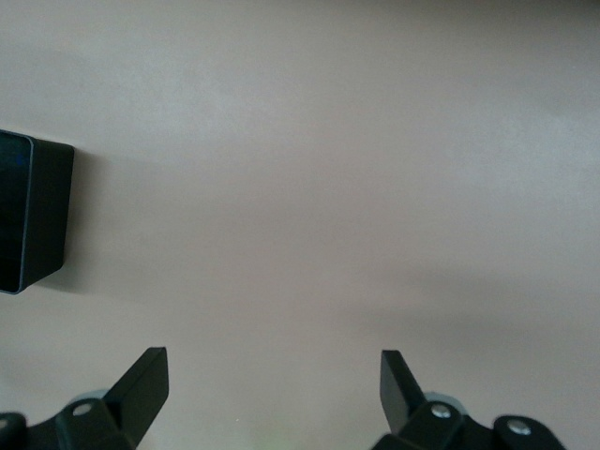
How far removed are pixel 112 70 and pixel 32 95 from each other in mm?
144

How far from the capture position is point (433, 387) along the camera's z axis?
0.63 metres

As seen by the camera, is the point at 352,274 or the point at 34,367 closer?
the point at 352,274

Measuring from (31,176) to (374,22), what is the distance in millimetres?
552

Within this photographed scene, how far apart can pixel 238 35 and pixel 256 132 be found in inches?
5.97

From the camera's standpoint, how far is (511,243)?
23.19 inches

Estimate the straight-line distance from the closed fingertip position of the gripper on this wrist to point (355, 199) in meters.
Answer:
0.45

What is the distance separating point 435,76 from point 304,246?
0.34 meters

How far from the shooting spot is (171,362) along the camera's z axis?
65.7 cm

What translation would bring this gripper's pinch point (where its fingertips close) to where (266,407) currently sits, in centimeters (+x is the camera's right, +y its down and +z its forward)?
(-5.4, 27.1, 49.7)

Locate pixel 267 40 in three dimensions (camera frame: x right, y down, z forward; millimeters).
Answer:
(-54, -290, 563)

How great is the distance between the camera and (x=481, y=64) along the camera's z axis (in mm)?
550

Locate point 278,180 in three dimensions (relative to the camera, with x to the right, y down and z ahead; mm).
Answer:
(-38, -75, 596)

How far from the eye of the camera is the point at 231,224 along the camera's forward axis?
61.2 centimetres

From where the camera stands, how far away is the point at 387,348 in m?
0.63

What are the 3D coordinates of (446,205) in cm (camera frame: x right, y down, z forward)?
(23.4, -3.3, 58.6)

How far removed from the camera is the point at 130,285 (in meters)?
0.64

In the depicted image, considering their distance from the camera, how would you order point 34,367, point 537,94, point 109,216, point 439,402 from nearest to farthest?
point 439,402 < point 537,94 < point 109,216 < point 34,367

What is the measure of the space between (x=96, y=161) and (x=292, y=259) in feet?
1.22

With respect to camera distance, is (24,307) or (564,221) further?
(24,307)

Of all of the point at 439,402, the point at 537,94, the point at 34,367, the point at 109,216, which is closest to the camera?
the point at 439,402

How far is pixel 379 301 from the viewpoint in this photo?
617 mm

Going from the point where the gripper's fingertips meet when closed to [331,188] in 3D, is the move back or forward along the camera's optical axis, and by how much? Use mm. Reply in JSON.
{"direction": "forward", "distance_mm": 429}

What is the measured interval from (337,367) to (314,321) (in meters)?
0.10

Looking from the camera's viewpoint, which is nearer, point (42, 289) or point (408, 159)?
point (408, 159)

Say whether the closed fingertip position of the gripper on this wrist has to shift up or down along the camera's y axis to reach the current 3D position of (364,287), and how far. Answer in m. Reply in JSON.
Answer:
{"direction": "down", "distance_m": 0.043}

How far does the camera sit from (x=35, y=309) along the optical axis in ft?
2.16
